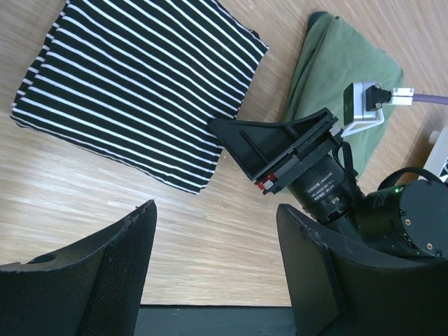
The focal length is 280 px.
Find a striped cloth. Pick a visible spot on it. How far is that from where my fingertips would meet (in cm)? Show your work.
Where the fingertips would meet: at (218, 203), depth ≈ 14.9 cm
Striped cloth: at (128, 80), depth ≈ 23.9 cm
Forward = object depth − fingertip depth = 23.9 − 14.9 = 9.0 cm
Right of the fingertips ≈ -8.1 cm
Down from the fingertips ≈ -9.6 cm
Straight-line distance = √(forward² + right² + down²) = √(9.0² + (-8.1)² + (-9.6)²) = 15.5 cm
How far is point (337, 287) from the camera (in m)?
0.07
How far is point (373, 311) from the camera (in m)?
0.06
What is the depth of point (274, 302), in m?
0.51
